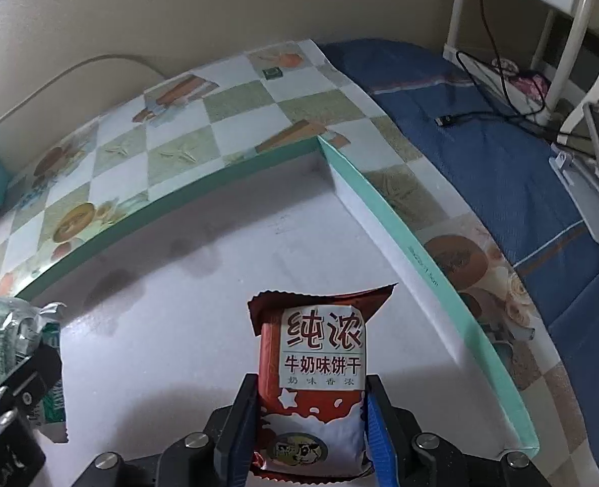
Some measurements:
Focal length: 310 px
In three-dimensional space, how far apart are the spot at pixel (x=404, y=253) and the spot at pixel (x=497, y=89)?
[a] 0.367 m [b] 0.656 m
a
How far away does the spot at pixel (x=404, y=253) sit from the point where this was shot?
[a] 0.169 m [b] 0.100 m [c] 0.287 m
a
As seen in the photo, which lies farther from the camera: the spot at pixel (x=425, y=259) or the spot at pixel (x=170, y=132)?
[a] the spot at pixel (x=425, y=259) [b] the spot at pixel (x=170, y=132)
b
